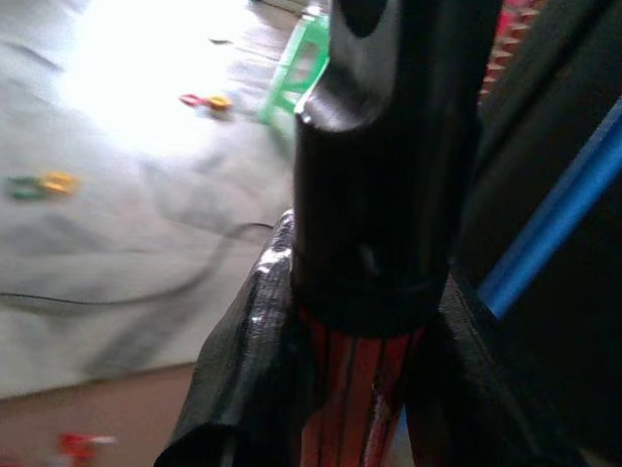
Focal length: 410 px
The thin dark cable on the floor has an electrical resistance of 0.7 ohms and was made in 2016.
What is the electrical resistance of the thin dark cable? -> 0.7 ohms
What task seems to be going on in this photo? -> The gripper seems to be picking up or holding an object above a cluttered floor.
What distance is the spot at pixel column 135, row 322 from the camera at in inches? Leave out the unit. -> 33.4
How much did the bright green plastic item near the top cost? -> Can't tell from the photo.
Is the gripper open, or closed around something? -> It appears to be closed around an object.
